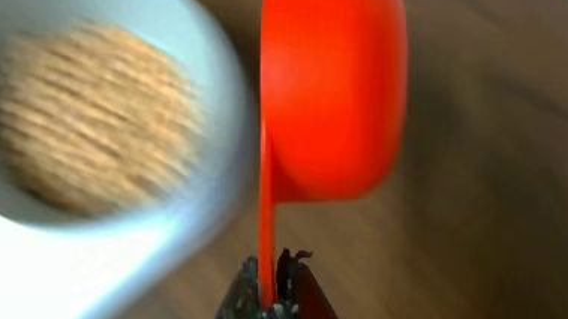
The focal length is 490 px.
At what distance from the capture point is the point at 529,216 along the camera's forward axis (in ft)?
1.048

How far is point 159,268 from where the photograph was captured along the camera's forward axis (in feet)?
0.874

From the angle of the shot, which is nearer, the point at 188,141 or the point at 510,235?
the point at 188,141

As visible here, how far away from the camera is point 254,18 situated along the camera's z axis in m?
0.306

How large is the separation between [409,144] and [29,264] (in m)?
0.226

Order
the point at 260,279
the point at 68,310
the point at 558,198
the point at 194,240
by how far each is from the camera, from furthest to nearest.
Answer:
the point at 558,198
the point at 194,240
the point at 68,310
the point at 260,279

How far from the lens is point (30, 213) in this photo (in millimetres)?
196

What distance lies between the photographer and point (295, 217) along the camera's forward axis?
0.942 feet

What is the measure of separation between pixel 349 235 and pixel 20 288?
0.178 m

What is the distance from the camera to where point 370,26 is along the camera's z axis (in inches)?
3.69

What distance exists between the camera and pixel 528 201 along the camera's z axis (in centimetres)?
32.1

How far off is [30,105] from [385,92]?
18.7 centimetres

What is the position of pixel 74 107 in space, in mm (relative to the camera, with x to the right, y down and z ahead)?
(-99, -25, 224)

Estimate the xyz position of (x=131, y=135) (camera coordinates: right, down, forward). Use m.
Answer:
(-0.073, -0.012, 0.228)

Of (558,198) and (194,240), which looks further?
(558,198)

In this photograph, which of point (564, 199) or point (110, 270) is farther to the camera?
point (564, 199)

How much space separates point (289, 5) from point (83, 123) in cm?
16.2

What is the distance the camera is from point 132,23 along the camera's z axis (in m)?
0.234

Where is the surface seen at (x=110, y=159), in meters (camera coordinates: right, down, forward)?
(-0.081, 0.000, 0.223)

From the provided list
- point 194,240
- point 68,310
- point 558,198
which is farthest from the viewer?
point 558,198

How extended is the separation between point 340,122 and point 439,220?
23.3cm

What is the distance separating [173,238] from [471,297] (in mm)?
181

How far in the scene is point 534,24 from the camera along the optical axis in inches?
13.81
